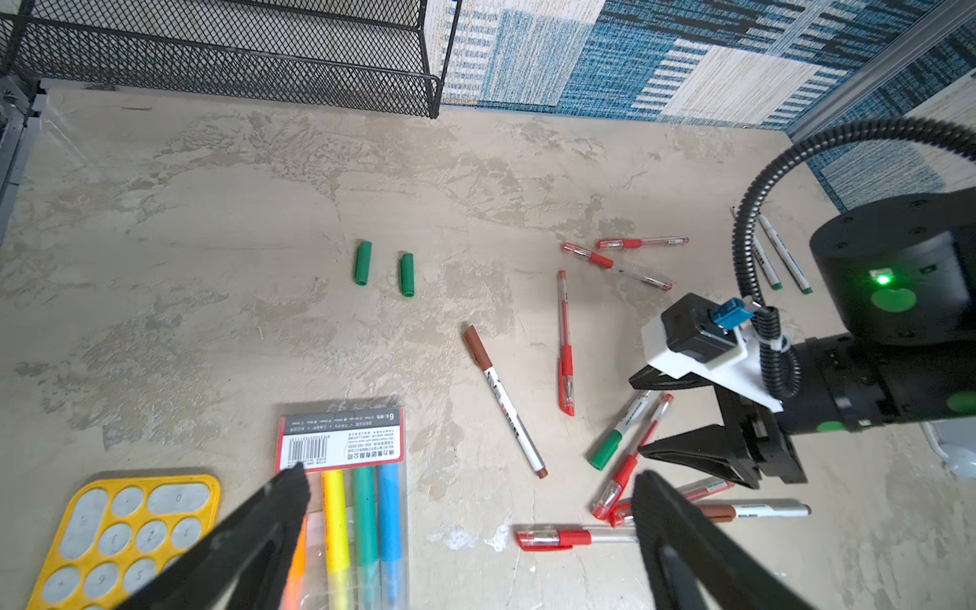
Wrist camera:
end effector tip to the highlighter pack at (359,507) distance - 7.8 inches
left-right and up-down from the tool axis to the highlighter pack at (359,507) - 3.2 inches to the left / 6.0 inches down
